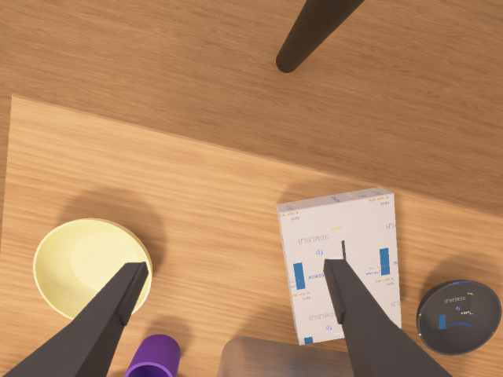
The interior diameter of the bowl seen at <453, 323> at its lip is 3.2 inches.
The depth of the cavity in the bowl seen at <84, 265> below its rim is 0.9 inches.
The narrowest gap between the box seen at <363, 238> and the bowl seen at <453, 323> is 0.6 inches.
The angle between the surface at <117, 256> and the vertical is 90°.
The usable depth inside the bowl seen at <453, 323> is 0.8 inches.
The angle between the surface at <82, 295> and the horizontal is 38°.
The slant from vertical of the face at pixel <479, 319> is 38°.
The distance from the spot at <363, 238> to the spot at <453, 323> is 6.4 inches.
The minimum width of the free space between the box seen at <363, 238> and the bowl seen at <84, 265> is 4.9 inches.
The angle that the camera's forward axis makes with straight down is 13°.
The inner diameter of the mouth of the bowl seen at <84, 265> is 4.0 inches.
